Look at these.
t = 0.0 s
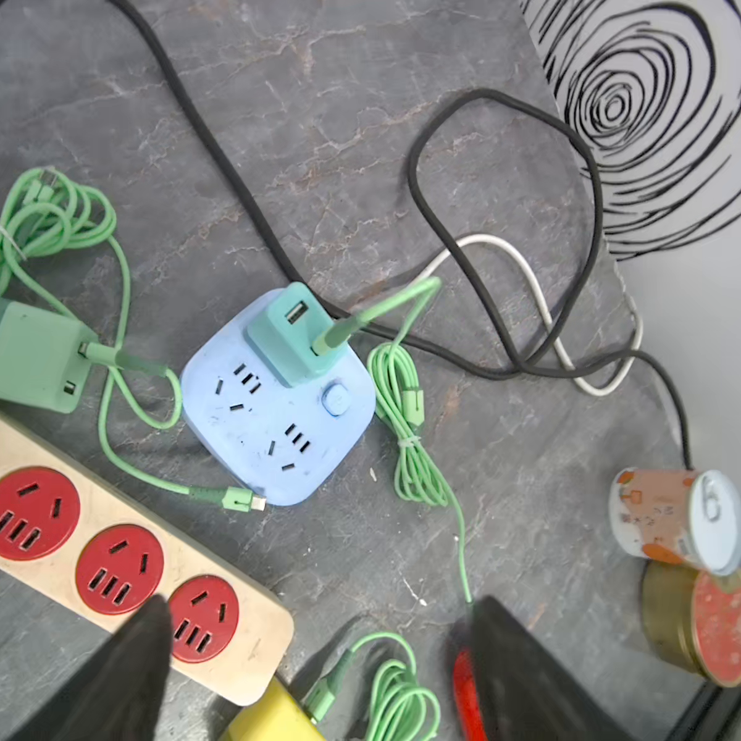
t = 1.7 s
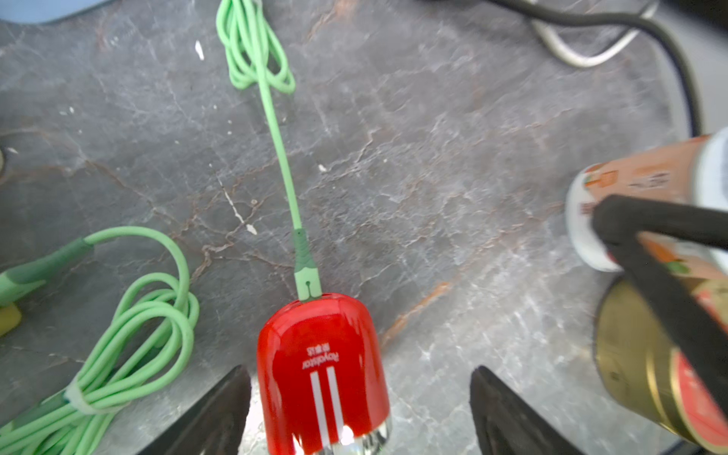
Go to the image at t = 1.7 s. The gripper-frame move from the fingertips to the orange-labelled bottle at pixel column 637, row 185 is 15.7 centimetres right, 4.5 centimetres up and 7.7 centimetres forward.
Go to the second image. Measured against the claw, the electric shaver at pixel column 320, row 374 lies left.
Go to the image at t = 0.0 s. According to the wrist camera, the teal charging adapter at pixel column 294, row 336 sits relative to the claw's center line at 1.7 centimetres up.
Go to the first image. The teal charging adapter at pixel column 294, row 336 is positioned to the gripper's left.
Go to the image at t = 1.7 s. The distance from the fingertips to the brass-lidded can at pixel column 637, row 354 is 18.5 centimetres.
